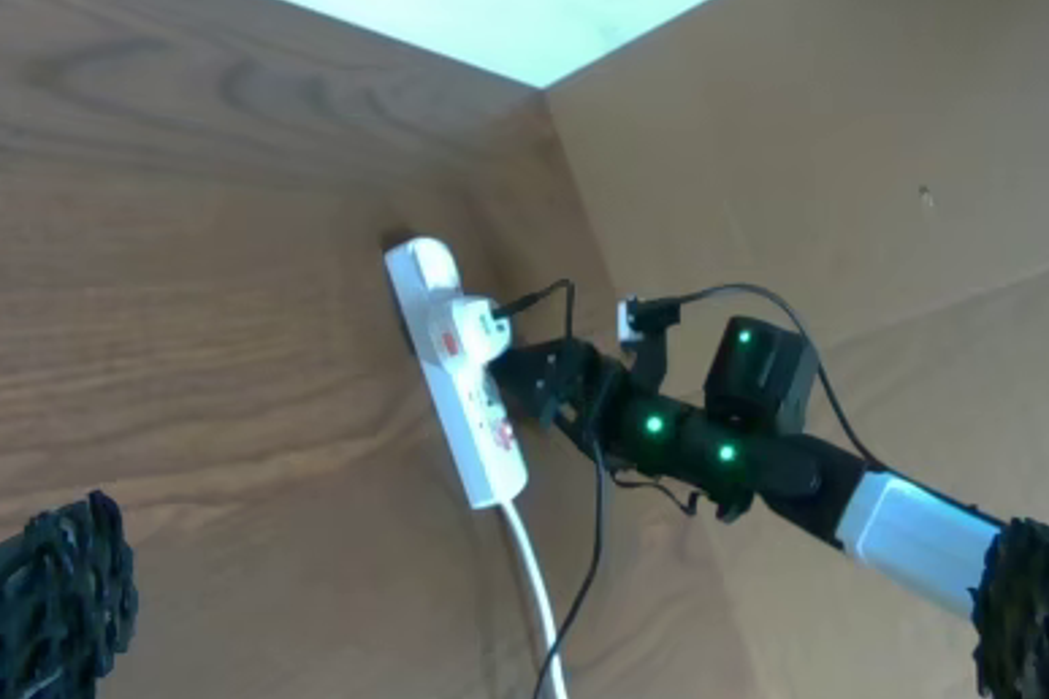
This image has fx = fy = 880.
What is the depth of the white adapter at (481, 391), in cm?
66.3
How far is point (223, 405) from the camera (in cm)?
48.1
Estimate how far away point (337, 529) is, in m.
0.52
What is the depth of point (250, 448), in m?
0.49
